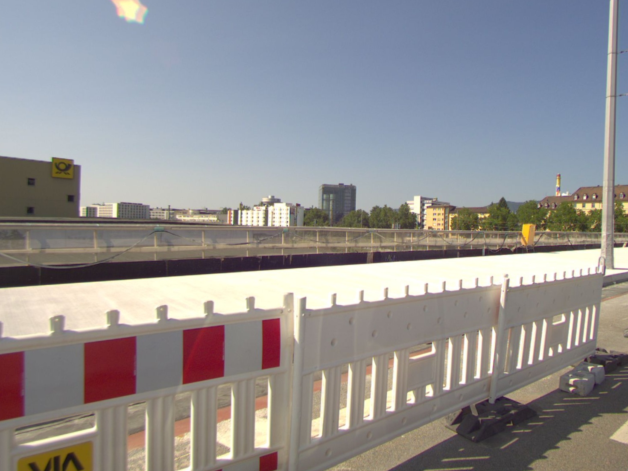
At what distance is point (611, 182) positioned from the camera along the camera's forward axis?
1425 centimetres

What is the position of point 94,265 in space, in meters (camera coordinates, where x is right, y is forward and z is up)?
(-4.65, 9.18, -0.62)

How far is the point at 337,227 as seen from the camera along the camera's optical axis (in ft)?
44.5

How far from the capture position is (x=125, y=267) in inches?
379

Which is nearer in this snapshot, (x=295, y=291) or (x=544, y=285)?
(x=295, y=291)

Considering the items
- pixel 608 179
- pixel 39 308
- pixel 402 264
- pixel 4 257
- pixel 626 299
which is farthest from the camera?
pixel 608 179

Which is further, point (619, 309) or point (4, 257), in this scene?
point (4, 257)

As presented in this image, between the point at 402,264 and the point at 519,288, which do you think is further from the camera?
the point at 402,264

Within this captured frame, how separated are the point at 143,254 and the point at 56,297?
292 centimetres

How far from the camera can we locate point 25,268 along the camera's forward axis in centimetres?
852

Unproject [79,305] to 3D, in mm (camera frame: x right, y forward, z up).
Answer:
(-3526, 6541, -1007)

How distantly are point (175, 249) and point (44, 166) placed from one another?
273 ft

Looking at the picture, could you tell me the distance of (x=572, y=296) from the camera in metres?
9.80

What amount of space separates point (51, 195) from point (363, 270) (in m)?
84.7

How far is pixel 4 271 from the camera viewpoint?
8.30 metres

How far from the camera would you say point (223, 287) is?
8.29 m

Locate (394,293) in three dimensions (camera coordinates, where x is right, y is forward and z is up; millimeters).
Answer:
(1542, 8081, -1068)

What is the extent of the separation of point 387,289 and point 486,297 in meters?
1.90

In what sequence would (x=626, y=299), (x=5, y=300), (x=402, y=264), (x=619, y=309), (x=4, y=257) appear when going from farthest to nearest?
(x=402, y=264) > (x=626, y=299) > (x=4, y=257) > (x=619, y=309) > (x=5, y=300)

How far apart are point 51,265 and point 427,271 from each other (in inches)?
352

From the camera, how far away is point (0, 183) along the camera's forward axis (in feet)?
244

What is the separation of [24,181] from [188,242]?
270ft

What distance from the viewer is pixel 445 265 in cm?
1324
